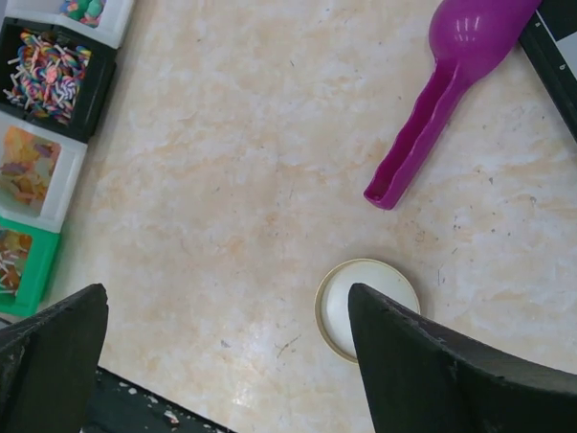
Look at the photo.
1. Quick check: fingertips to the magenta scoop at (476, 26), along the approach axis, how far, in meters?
0.206 m ahead.
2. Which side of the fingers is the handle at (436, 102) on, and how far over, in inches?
5.9 in right.
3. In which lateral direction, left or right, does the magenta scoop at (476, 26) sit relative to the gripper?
Hmm, right.
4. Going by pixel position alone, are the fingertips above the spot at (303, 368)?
Yes.
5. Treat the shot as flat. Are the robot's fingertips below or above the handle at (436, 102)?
In the shot, the robot's fingertips are below the handle at (436, 102).
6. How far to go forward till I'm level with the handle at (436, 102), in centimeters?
The handle at (436, 102) is 18.7 cm ahead.
